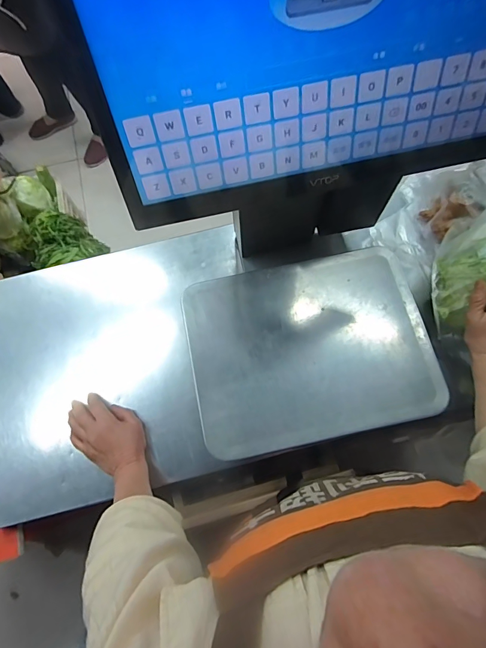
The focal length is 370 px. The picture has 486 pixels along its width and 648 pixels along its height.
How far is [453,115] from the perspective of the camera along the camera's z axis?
0.333 m

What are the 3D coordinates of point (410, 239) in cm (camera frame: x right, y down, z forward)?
(33.9, -17.1, 74.0)

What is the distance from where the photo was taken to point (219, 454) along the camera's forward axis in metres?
0.551

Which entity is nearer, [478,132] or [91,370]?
[478,132]

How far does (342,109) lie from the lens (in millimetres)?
312

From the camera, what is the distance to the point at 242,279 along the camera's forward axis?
2.091ft

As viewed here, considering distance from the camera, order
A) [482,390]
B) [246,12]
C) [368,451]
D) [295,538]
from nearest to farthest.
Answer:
[246,12] < [295,538] < [482,390] < [368,451]

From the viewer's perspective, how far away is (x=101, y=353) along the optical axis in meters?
0.706

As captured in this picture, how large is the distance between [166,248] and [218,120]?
488mm

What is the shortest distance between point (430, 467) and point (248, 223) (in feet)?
3.117

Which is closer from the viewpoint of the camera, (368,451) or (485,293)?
(485,293)

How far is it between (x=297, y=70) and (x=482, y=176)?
530 mm

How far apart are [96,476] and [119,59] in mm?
603

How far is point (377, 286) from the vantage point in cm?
62.9

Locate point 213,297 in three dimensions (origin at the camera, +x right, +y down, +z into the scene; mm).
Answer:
(-50, -44, 623)

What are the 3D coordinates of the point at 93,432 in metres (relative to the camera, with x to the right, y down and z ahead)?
(-0.246, 0.178, 0.602)

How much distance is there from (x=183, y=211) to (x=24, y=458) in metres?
0.517

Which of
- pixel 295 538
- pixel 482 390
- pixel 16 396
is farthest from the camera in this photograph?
pixel 16 396

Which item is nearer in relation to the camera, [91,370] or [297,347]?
[297,347]

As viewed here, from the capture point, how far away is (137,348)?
70.9cm

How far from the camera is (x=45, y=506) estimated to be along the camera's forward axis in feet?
2.020

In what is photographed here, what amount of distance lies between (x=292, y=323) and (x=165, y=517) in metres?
0.343

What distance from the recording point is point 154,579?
1.060 ft
